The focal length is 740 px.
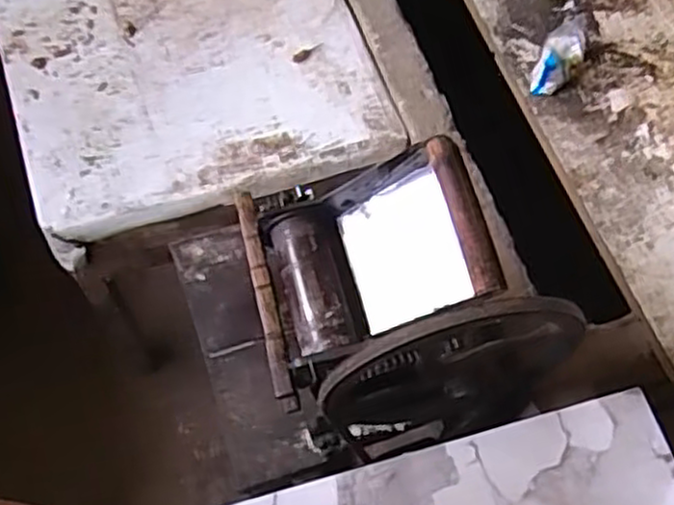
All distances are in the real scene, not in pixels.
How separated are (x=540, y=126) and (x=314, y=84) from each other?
355 millimetres

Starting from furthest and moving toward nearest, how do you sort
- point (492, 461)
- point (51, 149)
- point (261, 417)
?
point (51, 149)
point (261, 417)
point (492, 461)

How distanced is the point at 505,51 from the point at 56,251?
0.747 metres

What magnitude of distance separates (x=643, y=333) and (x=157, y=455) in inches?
38.32

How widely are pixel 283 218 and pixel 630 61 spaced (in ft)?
2.362

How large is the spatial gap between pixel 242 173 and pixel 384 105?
24.7 cm

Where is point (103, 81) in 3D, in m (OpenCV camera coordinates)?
(-0.349, -0.256, 1.167)

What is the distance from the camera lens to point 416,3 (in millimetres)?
1247

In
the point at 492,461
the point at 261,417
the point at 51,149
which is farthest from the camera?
the point at 51,149

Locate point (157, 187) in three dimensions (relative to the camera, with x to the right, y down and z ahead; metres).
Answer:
(-0.253, -0.091, 1.083)

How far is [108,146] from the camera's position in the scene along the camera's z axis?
1121 millimetres

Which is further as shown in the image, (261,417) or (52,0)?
(52,0)

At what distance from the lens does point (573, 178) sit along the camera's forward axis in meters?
1.057

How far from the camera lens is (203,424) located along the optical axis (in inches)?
57.68

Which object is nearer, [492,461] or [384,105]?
[492,461]

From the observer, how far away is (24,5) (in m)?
1.256

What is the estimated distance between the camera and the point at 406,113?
1.151m

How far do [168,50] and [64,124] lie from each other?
205mm

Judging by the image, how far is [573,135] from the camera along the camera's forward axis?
1096mm

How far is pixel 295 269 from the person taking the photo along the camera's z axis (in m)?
0.740

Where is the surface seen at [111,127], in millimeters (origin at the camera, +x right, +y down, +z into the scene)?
(-330, -182, 1136)

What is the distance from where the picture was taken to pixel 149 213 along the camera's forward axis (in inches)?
42.44

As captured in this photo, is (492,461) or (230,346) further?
(230,346)
